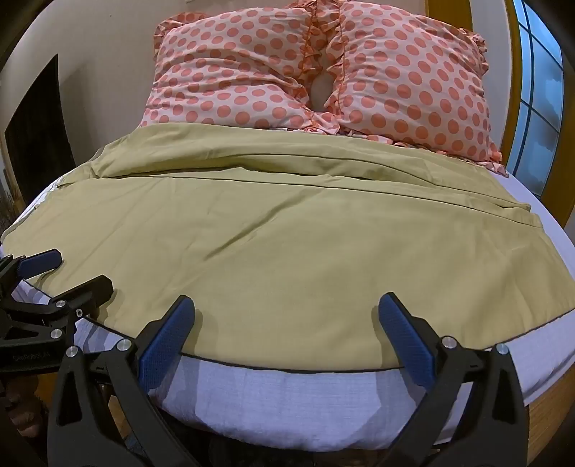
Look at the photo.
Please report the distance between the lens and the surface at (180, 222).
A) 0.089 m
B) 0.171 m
B

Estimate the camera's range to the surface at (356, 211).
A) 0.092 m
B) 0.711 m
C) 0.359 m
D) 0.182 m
D

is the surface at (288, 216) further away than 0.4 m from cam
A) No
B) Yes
A

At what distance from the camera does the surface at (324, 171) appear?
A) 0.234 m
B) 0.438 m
A

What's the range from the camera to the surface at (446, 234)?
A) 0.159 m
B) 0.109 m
A

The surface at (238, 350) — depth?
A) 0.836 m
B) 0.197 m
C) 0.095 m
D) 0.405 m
C

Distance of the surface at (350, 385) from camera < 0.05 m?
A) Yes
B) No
B

